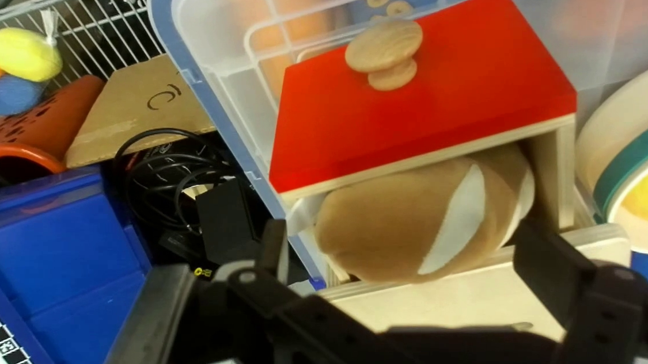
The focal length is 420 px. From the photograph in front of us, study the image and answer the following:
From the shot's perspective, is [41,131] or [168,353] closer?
[168,353]

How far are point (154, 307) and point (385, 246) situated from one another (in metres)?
0.090

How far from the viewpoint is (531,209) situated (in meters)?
0.201

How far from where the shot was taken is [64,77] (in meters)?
0.660

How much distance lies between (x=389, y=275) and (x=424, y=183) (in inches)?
1.57

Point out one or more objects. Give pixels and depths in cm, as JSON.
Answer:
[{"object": "chest drawer", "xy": [450, 99], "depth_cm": 16.4}]

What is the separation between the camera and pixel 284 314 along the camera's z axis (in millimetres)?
91

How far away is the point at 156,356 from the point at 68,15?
66.5cm

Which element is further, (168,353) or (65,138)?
(65,138)

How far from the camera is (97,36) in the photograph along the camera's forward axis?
24.39 inches

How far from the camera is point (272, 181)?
0.578 feet

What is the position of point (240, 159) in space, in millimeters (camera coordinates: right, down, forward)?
(-58, -16, 295)

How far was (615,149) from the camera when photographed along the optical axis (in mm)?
232

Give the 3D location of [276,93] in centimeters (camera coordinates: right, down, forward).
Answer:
(-2.8, -5.3, 25.2)

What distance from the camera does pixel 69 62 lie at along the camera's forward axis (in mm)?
646

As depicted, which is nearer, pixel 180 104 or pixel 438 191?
pixel 438 191

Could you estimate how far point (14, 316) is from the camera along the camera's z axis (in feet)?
1.336

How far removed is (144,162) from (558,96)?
41.0 cm
